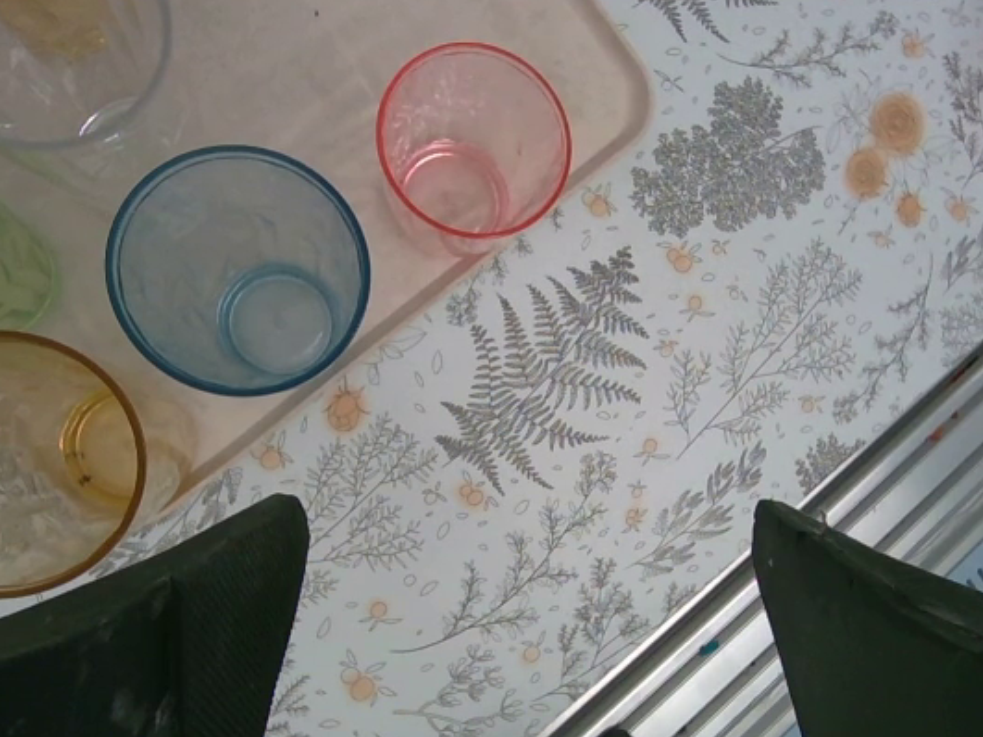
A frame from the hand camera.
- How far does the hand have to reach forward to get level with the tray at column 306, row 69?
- Approximately 301 mm
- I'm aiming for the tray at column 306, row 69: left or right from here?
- Left
